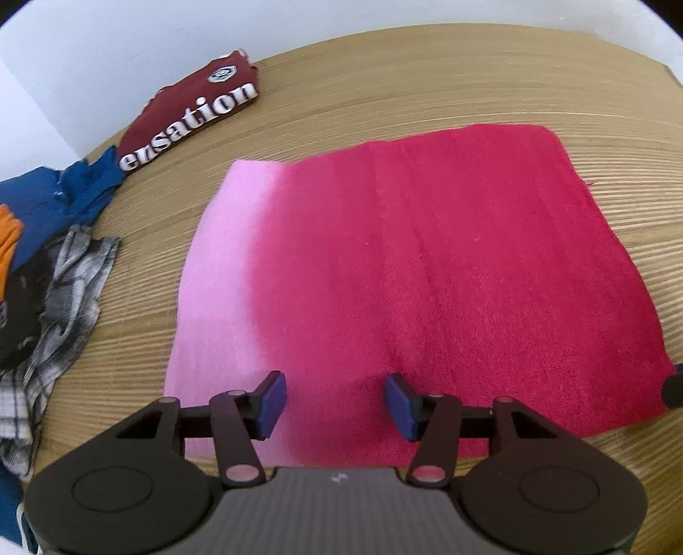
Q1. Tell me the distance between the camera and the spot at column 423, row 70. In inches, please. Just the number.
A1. 14.6

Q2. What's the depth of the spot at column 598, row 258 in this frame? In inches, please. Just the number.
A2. 7.0

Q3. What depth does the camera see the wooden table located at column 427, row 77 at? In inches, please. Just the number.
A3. 14.0

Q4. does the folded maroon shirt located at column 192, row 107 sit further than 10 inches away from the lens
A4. yep

